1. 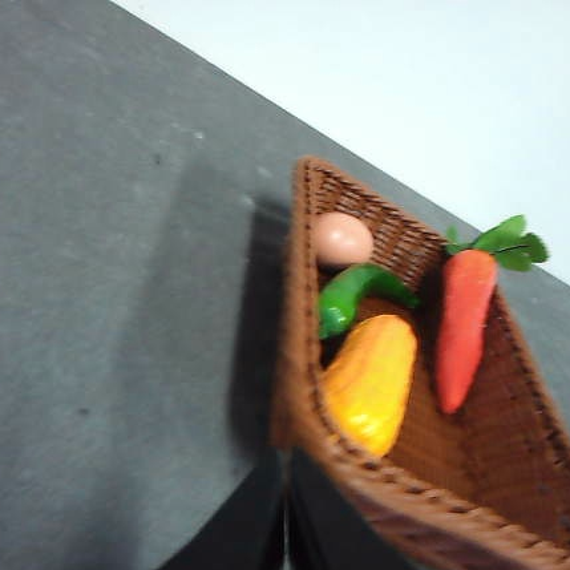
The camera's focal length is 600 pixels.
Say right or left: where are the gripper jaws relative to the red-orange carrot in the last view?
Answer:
left
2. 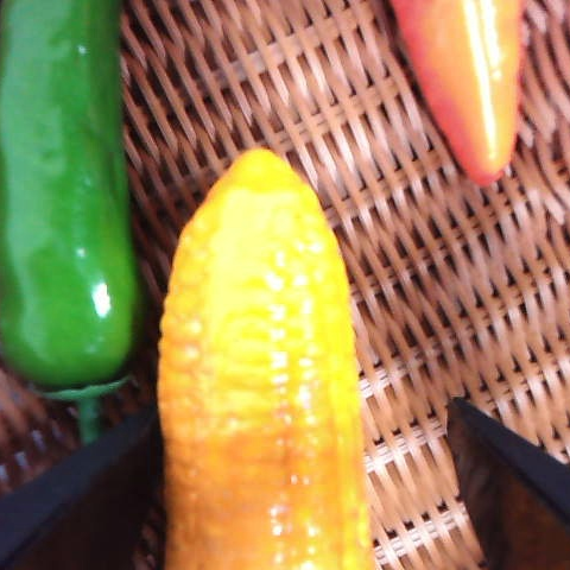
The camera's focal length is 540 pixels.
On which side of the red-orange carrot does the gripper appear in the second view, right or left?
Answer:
left
